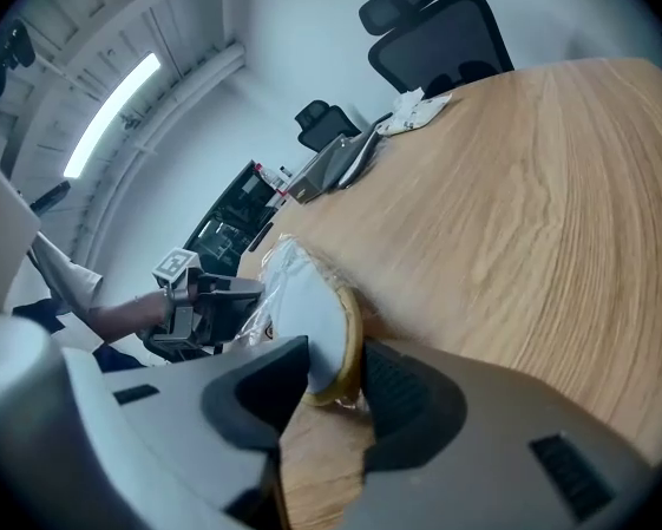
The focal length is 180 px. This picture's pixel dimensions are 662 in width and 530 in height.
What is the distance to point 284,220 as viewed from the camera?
60.3 cm

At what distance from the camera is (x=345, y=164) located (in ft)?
1.198

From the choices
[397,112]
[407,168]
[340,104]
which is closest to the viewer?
[407,168]

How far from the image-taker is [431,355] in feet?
0.224

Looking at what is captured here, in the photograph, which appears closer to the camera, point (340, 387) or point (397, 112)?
point (340, 387)

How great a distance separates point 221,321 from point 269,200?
2809 mm

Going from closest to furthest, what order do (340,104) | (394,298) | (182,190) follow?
1. (394,298)
2. (340,104)
3. (182,190)

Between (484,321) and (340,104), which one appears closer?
(484,321)

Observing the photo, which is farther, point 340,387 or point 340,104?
point 340,104

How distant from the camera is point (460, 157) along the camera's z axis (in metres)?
0.148

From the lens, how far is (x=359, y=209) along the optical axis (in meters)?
0.247

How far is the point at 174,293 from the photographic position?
21.5cm

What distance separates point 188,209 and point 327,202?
2881 mm

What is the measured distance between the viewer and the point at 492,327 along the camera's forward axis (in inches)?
2.70

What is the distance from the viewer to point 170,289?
0.704ft

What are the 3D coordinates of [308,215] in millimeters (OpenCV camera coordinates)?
(-55, -120, 422)

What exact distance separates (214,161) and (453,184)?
304.2 centimetres

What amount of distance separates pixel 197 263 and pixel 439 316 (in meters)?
0.329

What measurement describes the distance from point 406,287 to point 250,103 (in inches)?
129.40

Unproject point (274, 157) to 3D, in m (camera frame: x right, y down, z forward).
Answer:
(-0.878, -1.637, 2.404)

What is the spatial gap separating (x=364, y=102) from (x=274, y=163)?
1.684 metres

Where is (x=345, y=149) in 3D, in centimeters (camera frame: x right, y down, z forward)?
(3.6, -29.4, 40.2)

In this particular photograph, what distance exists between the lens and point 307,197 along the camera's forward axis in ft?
1.576
